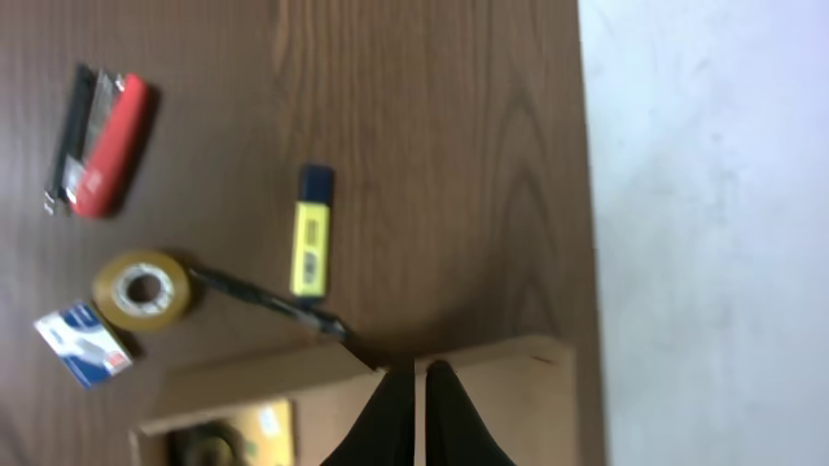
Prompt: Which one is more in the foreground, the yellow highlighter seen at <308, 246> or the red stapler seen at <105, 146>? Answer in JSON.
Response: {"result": "red stapler"}

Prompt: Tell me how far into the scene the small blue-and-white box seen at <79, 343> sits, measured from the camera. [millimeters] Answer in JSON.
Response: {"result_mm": 278}

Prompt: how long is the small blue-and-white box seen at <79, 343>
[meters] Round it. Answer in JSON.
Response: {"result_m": 0.06}

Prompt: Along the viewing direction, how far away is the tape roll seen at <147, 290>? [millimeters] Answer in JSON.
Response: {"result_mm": 304}

